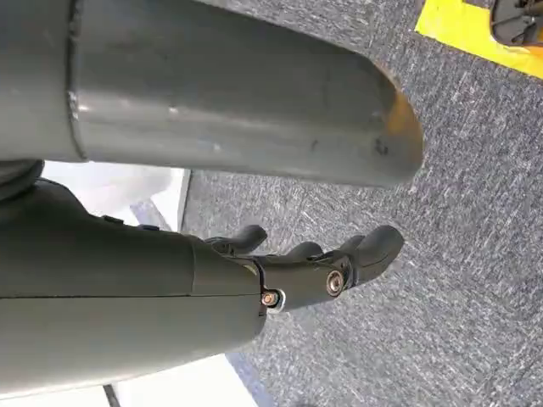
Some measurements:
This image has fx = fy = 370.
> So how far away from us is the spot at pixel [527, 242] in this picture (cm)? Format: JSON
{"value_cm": 49.1}
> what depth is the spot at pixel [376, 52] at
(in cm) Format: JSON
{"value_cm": 62.7}
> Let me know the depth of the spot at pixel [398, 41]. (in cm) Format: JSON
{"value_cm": 59.2}
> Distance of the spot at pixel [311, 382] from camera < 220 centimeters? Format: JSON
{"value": true}
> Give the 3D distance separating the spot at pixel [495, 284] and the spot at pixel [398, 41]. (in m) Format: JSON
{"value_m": 0.420}
